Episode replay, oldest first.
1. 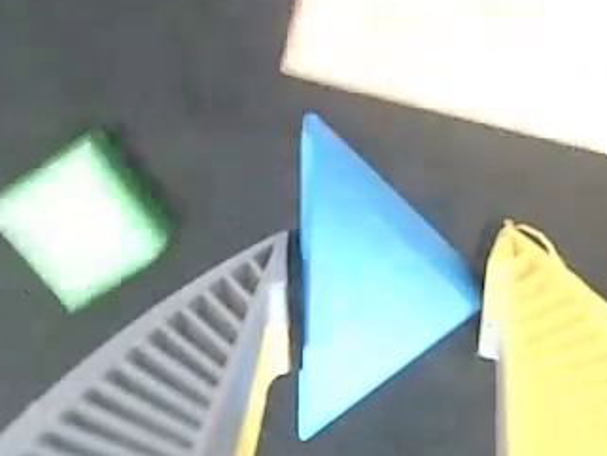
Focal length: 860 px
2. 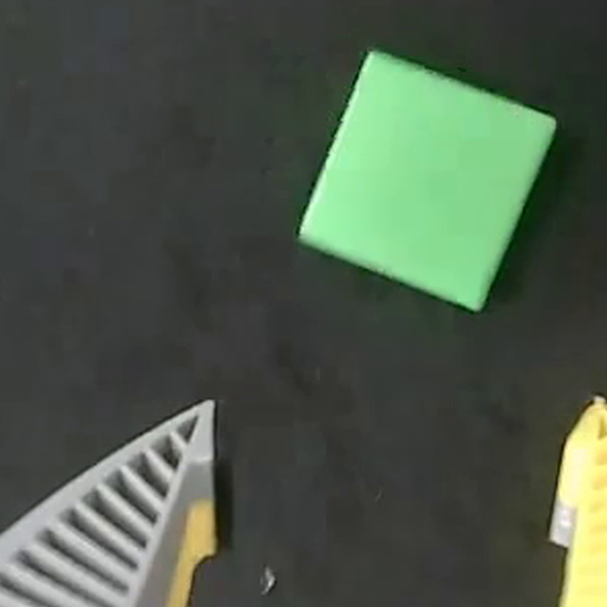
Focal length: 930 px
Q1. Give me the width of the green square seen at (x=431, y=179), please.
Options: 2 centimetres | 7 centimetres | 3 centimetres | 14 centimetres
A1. 3 centimetres

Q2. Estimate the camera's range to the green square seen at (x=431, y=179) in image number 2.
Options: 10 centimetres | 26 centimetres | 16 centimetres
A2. 16 centimetres

